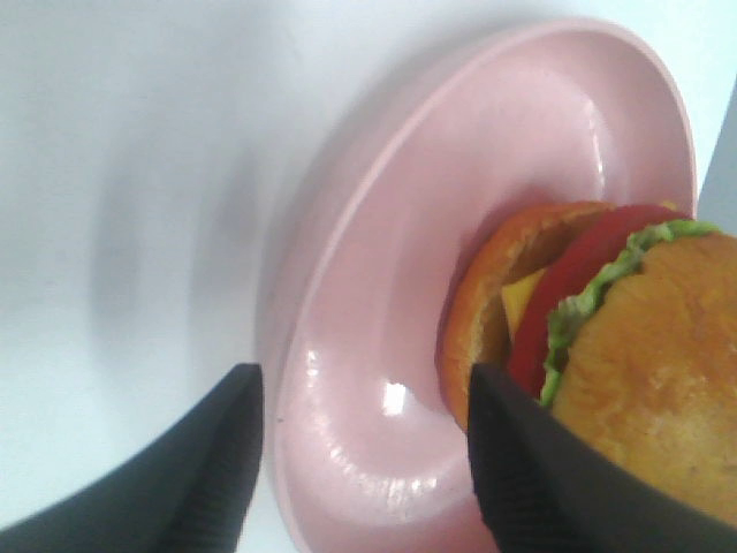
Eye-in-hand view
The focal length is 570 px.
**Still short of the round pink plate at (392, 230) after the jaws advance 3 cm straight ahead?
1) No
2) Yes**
2

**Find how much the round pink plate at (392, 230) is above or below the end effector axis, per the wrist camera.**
1.5 cm up

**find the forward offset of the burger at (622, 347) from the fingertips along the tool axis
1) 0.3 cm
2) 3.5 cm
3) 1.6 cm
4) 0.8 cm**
2

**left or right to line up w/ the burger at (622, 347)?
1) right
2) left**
1

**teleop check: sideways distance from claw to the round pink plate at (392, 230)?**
0.9 cm to the right

